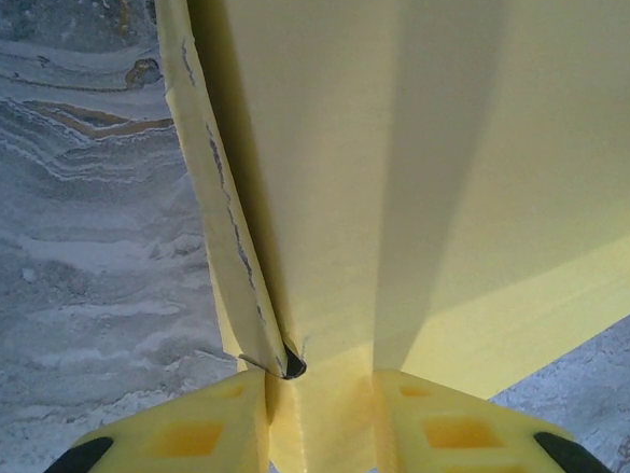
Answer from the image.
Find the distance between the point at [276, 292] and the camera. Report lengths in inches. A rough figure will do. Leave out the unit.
3
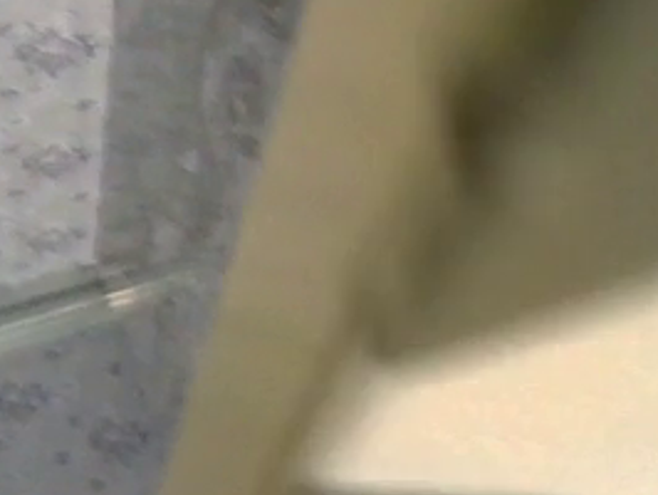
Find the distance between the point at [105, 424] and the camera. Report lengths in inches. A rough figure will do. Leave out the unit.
31
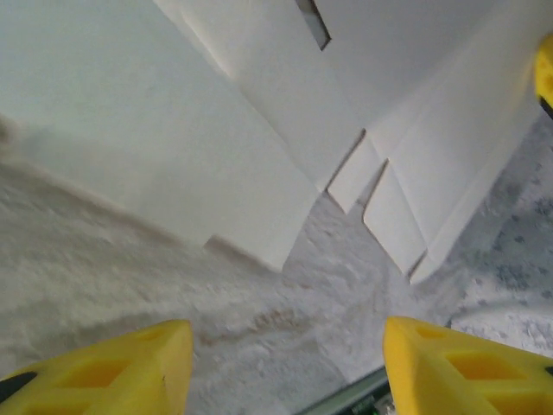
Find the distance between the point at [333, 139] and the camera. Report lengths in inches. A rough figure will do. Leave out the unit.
5
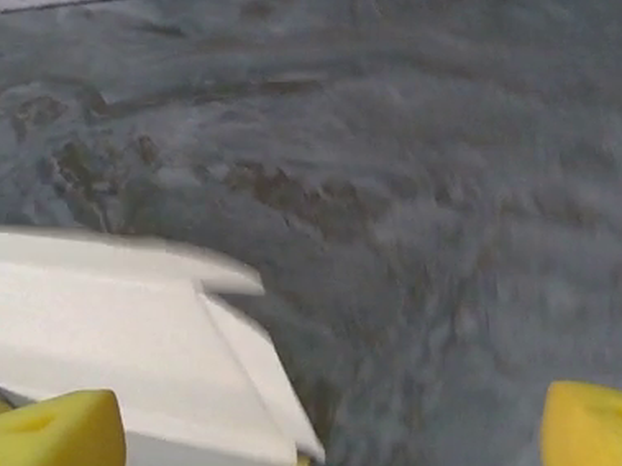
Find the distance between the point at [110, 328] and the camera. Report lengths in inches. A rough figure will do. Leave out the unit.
11
